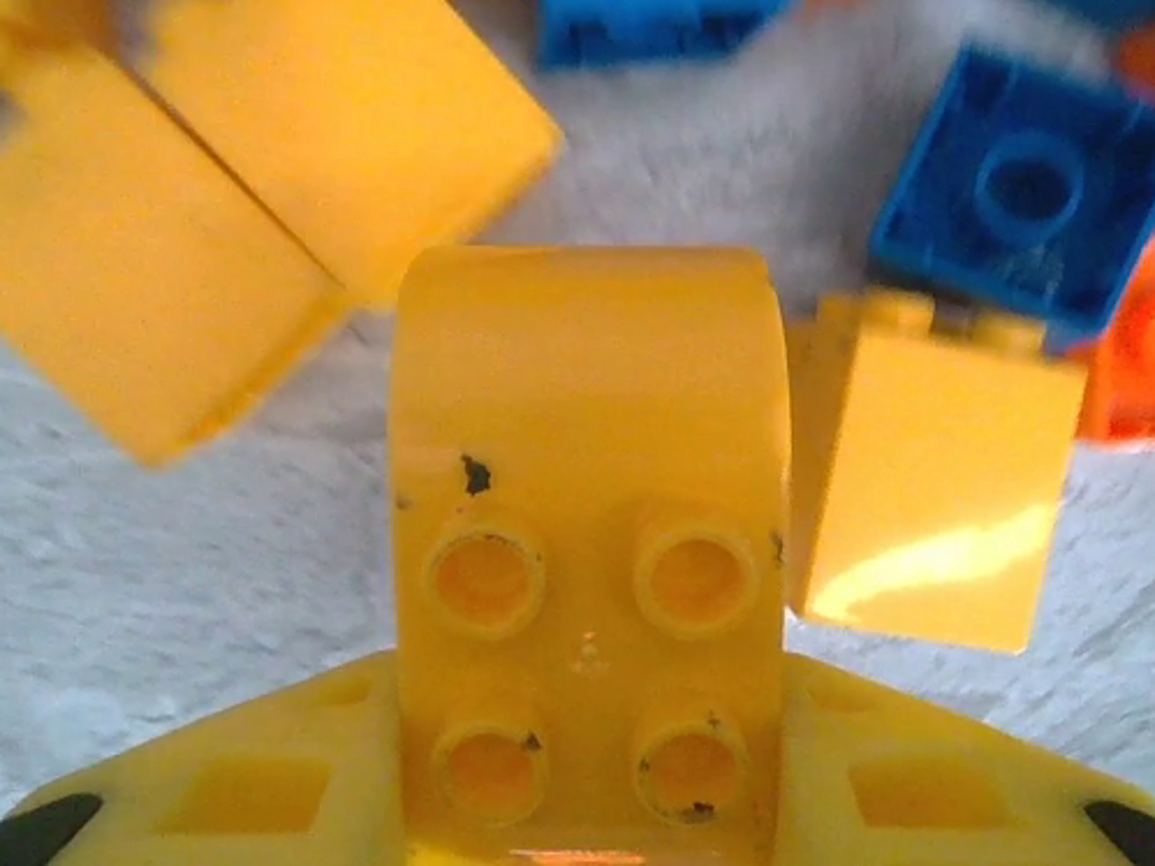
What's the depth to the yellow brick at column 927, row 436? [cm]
11.6 cm
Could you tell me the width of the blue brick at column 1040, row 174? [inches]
1.2 in
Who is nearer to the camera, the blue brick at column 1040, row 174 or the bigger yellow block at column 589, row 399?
The bigger yellow block
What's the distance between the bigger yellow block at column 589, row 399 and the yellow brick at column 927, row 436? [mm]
64 mm
